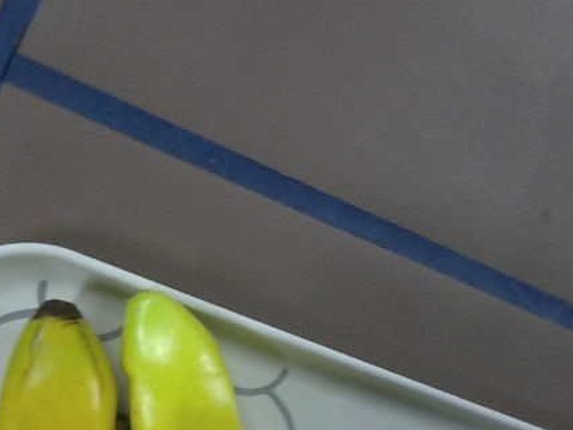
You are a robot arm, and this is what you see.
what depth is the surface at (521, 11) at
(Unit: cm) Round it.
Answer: 25 cm
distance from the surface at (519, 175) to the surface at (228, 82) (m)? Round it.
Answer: 0.12 m
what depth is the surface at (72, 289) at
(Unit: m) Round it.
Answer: 0.19 m
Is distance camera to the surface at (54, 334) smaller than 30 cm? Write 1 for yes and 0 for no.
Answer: 1
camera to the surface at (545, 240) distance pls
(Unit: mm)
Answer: 249 mm
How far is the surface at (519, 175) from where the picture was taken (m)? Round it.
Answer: 0.25 m
